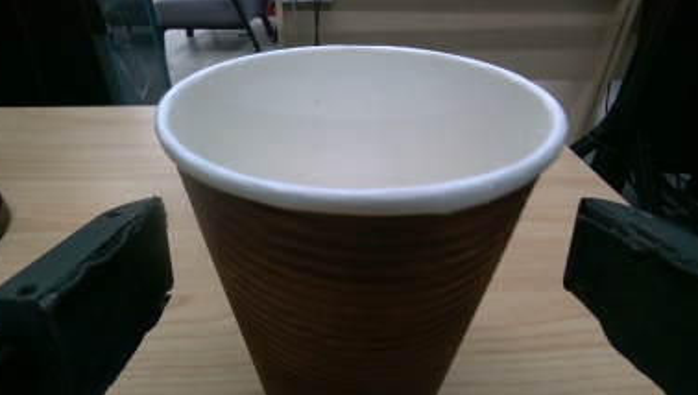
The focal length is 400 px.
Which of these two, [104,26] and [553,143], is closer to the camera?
[553,143]

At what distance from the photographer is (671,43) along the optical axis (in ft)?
3.46

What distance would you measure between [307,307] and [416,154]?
2.95 inches

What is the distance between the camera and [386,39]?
1.45 meters

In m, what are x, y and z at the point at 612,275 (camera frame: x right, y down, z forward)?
(0.050, 0.015, 0.078)

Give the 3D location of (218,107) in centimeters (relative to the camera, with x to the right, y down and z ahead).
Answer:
(-3.6, -2.5, 10.8)

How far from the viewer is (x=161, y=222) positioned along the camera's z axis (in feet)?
0.27

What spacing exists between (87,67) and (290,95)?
1.50 m

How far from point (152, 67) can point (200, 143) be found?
2039 millimetres

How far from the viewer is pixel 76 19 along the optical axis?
3.988 ft

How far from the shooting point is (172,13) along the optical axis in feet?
9.49

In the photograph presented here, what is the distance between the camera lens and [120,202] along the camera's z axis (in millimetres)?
245

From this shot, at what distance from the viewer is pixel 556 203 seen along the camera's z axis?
0.822ft

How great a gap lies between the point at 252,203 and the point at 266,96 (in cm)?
7.0

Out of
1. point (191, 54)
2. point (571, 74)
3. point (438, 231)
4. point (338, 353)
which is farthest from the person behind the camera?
point (191, 54)

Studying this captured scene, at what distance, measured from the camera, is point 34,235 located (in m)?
0.22

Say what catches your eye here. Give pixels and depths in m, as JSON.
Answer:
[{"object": "single brown paper cup", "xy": [359, 244], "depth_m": 0.061}]
